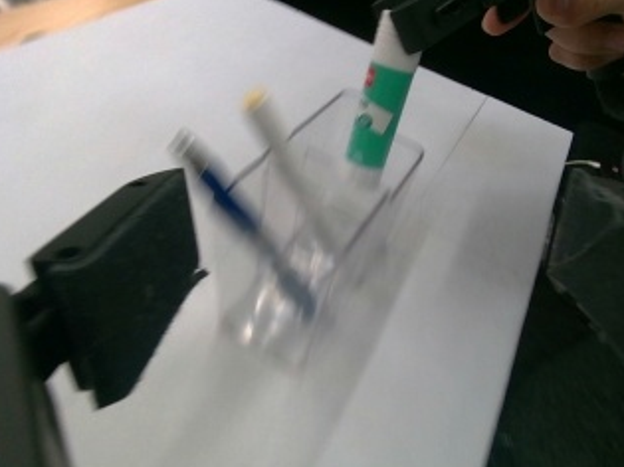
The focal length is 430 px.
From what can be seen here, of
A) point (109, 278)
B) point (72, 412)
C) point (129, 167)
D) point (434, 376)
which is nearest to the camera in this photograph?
point (109, 278)

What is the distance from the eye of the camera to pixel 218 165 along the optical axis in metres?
0.351

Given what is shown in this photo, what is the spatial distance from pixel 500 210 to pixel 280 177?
23.5 cm

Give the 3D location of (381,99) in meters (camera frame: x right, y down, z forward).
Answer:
(0.036, -0.070, 0.221)

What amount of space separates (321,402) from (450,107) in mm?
367

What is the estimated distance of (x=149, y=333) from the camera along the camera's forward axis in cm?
8.0

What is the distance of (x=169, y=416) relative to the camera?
0.223 meters

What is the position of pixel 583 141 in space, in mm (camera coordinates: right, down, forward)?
(609, -207, 913)

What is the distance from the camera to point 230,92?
0.426 metres

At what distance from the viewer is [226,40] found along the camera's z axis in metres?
0.493

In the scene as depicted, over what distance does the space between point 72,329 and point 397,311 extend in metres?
0.237

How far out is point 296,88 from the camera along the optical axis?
45.0cm

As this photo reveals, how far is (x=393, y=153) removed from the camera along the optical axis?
0.261 metres

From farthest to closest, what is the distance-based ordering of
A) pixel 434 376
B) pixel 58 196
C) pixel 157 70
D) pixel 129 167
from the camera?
pixel 157 70 → pixel 129 167 → pixel 58 196 → pixel 434 376

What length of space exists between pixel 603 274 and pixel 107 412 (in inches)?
8.96

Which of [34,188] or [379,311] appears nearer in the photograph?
[379,311]

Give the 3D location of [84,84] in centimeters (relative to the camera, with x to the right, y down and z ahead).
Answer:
(-20.3, -13.5, 39.9)

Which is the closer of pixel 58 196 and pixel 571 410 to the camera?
pixel 571 410

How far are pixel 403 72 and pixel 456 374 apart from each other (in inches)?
7.08

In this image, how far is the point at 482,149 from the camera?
42.7cm

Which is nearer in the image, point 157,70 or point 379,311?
point 379,311

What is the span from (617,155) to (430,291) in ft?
2.811

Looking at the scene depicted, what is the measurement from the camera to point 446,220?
1.136 feet
